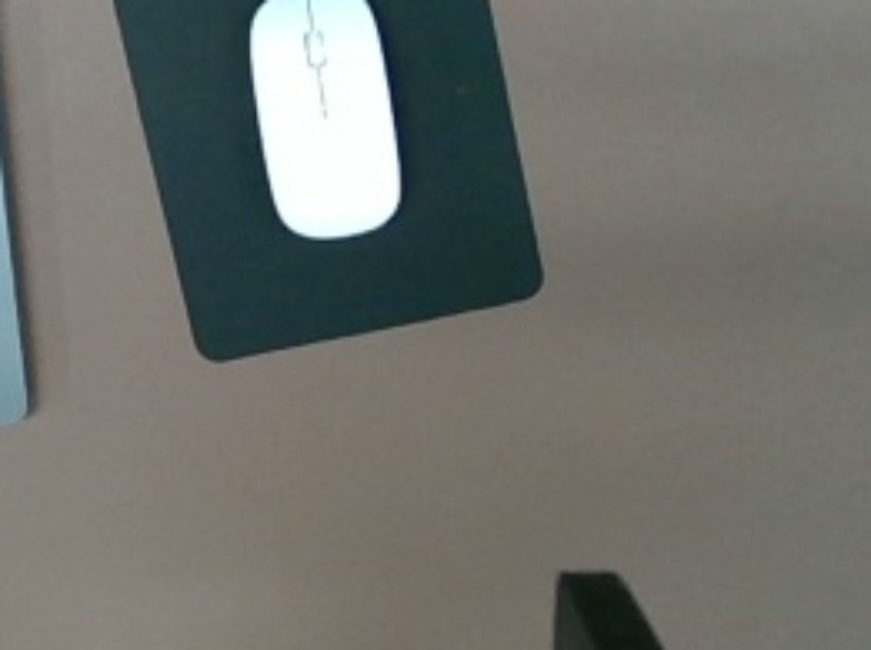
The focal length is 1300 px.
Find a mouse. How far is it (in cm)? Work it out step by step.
Location: (322, 88)
Edge pixels: (257, 122), (389, 102)
Size in pixels = √((389 − 257)² + (122 − 102)²) = 134 px
Real size ≈ 5.8 cm
Depth = focal length × real size ÷ size in pixels = 1300 × 5.8 ÷ 134 = 56.3 cm
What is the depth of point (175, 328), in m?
0.607
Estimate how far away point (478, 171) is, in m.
0.589
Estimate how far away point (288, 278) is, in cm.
60.0
